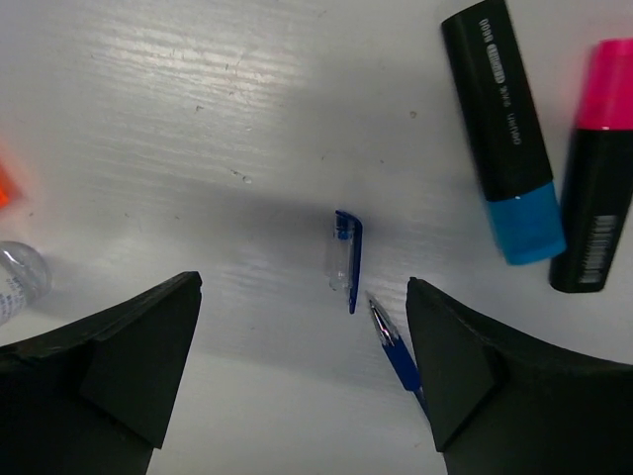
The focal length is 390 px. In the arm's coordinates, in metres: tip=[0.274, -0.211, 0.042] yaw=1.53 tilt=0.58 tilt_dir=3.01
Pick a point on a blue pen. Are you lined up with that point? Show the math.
Blue pen: pixel (394, 346)
Going straight down, the gripper lands at: (299, 257)
Offset right in the image ~ 0.045 m
Offset up in the image ~ -0.044 m
Image right, in the arm's axes = (cos(yaw), sin(yaw)) = (cos(1.53), sin(1.53)) = (0.041, 0.999)
Image up, in the arm's axes = (-sin(yaw), cos(yaw)) = (-0.999, 0.041)
Move = offset right * image right + offset up * image up = 0.045 * (0.041, 0.999) + (-0.044) * (-0.999, 0.041) = (0.046, 0.043) m
Target = tip + move = (0.274, -0.211) + (0.046, 0.043) = (0.320, -0.168) m
Distance to move = sqrt(0.046**2 + 0.043**2) = 0.063 m
Lined up (within 0.02 m)? 0.063 >= 0.02, so no
